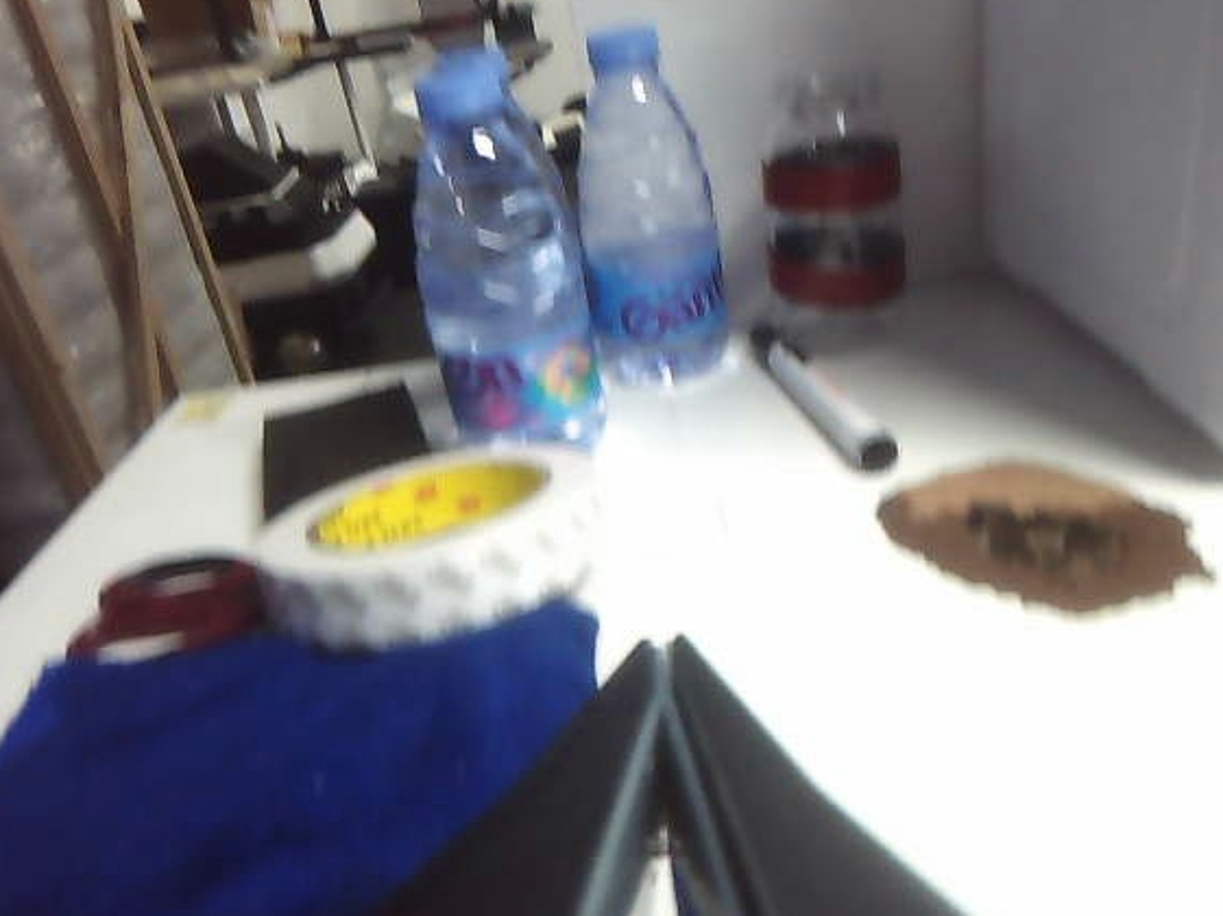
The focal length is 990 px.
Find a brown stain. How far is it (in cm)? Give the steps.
Location: (1136, 552)
Edge pixels: (904, 493), (1183, 578)
Apparent span = √((1183 - 904)² + (578 - 493)²) = 292 px
Actual span ≈ 9.7 cm
Distance = focal length · actual span / apparent span = 990 · 9.7 / 292 = 32.9 cm
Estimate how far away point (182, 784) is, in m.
0.27
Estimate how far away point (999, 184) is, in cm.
51.7
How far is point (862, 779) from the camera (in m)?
0.26
